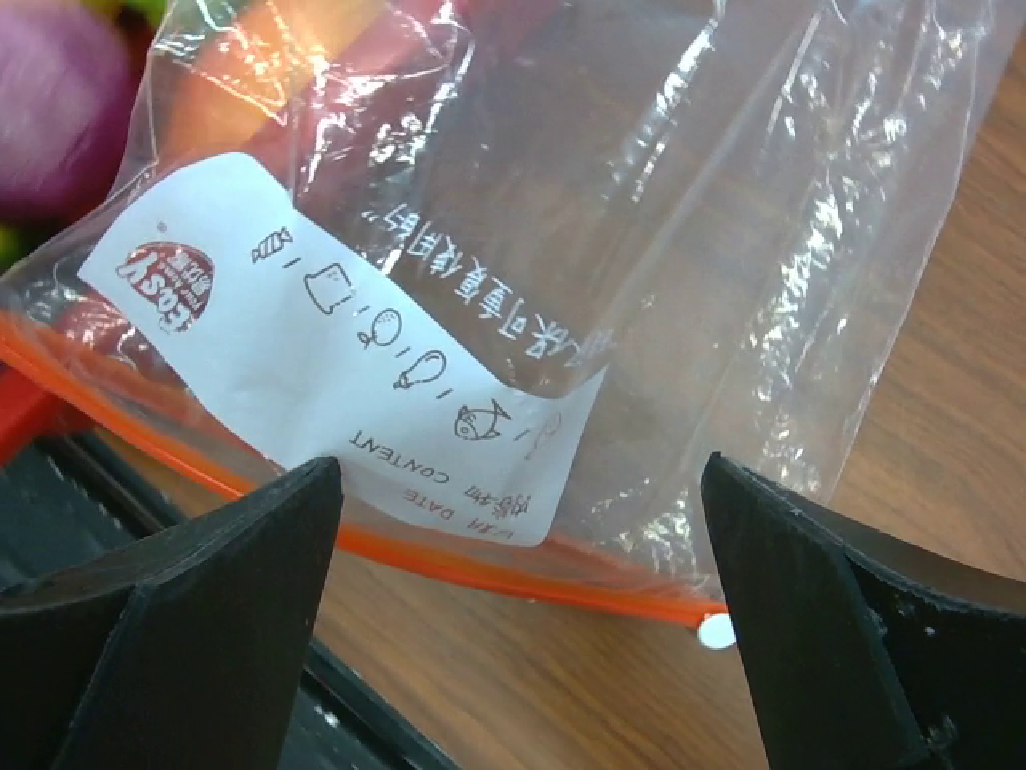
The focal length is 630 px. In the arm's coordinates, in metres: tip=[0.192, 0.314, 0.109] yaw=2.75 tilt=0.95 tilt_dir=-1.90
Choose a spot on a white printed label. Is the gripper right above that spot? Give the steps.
White printed label: at (297, 344)
Where the gripper would land: (520, 470)
Offset right in the image ~ -0.049 m
Offset up in the image ~ 0.030 m
Image right, in the arm's axes = (cos(yaw), sin(yaw)) = (cos(2.75), sin(2.75)) = (-0.924, 0.382)
Image up, in the arm's axes = (-sin(yaw), cos(yaw)) = (-0.382, -0.924)
Move = offset right * image right + offset up * image up = -0.049 * (-0.924, 0.382) + 0.030 * (-0.382, -0.924) = (0.034, -0.046) m
New position = tip + move = (0.192, 0.314) + (0.034, -0.046) = (0.226, 0.268) m
Distance to move = sqrt(0.034**2 + (-0.046)**2) = 0.057 m
Lined up (within 0.02 m)? 0.057 >= 0.02, so no
